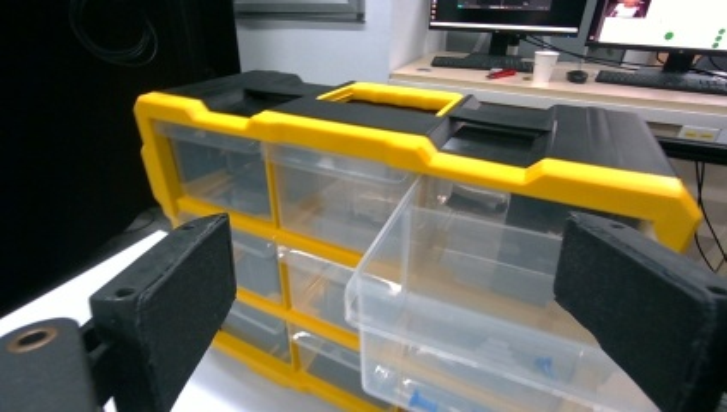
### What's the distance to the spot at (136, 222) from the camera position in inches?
The distance from the camera to the spot at (136, 222) comes out to 61.8 in.

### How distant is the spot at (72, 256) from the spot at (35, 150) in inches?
The distance of the spot at (35, 150) from the spot at (72, 256) is about 16.3 in.

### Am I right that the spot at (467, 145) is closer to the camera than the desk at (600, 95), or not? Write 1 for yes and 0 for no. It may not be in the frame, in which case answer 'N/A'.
1

